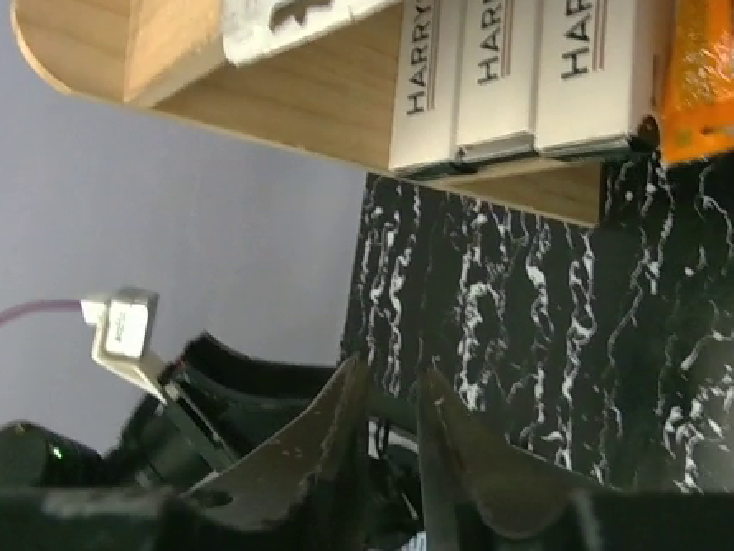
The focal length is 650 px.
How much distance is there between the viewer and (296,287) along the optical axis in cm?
91.6

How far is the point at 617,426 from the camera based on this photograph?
0.55 meters

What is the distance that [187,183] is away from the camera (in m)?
0.81

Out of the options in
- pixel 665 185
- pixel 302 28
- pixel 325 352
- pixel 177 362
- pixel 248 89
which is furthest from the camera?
pixel 325 352

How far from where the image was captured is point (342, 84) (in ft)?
1.39

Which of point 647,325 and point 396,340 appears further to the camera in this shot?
point 396,340

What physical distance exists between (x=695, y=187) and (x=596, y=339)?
6.16 inches

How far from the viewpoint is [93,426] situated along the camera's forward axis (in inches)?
31.06

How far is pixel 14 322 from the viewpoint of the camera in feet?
2.38

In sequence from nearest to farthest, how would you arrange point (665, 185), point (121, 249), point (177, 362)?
point (177, 362), point (665, 185), point (121, 249)

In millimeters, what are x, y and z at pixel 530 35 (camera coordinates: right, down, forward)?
(90, -132, 356)

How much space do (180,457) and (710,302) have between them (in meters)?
0.41

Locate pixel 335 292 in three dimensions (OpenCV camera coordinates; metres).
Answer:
(-0.044, 0.025, 0.923)

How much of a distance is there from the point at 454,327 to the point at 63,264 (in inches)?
17.69

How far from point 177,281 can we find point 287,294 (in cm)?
15.7

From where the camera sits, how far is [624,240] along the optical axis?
56.9cm

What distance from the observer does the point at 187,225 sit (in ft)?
2.68

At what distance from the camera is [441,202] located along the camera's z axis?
76.9cm

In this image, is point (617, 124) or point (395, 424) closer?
point (617, 124)

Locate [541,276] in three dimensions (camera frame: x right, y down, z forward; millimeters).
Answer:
(175, 1, 639)

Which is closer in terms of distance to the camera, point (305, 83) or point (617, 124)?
point (617, 124)

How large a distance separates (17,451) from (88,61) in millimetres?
221

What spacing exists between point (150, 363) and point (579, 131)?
0.29 m
